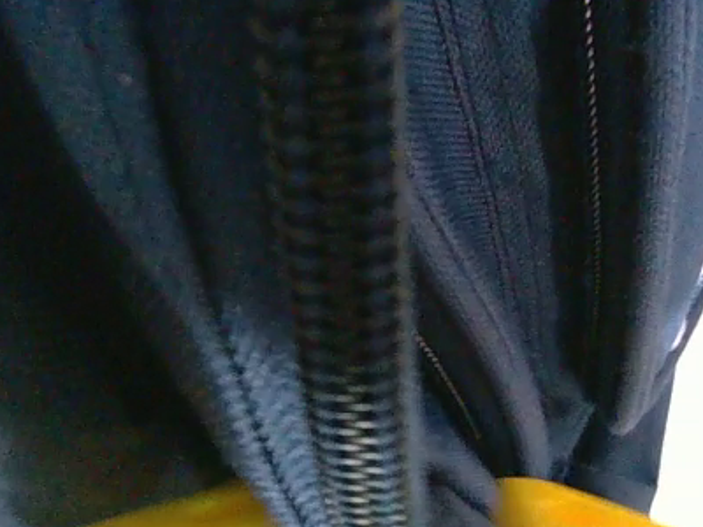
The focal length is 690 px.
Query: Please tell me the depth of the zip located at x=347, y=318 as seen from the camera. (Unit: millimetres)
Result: 59
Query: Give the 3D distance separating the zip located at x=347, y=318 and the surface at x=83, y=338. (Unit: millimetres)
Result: 36
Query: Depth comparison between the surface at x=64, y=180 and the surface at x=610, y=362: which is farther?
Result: surface at x=610, y=362
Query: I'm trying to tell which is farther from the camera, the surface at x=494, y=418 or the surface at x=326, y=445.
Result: surface at x=494, y=418
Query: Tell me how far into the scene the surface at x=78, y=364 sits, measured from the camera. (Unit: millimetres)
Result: 80
